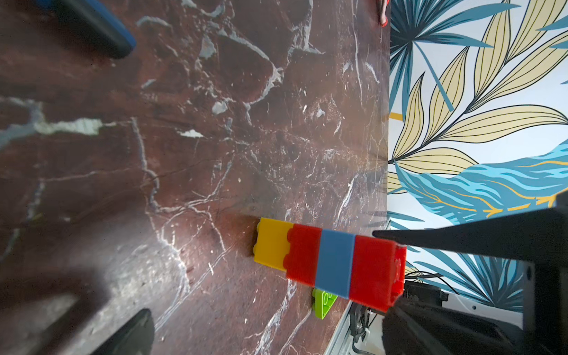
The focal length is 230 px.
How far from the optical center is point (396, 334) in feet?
0.285

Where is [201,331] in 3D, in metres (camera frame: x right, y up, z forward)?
(-0.052, -0.091, 0.140)

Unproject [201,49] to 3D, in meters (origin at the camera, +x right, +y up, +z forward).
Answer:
(-0.049, 0.070, 0.135)

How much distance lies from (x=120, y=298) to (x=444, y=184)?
2.507 feet

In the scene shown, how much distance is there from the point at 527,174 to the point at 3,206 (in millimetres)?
829

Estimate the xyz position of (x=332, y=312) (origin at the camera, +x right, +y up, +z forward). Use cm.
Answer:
(7.0, -18.7, 34.3)

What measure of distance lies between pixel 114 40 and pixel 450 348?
18.5 cm

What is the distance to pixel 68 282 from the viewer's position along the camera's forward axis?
8.4 cm

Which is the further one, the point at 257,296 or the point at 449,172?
the point at 449,172

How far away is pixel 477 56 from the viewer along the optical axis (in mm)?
584

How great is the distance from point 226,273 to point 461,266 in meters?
0.778

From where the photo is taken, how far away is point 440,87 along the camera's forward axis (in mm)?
631

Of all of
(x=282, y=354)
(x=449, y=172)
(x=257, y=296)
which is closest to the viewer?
(x=257, y=296)

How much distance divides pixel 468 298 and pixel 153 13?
3.021ft

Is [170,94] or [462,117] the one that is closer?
[170,94]

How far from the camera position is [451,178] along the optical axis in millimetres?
657

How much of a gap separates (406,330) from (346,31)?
362 millimetres

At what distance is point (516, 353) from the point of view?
0.097 meters

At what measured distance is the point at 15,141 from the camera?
7.2cm

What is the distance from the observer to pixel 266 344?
0.202m

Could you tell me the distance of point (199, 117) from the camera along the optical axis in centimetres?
13.5

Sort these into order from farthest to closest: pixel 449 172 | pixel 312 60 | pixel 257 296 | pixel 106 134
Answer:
pixel 449 172
pixel 312 60
pixel 257 296
pixel 106 134

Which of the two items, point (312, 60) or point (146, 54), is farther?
point (312, 60)
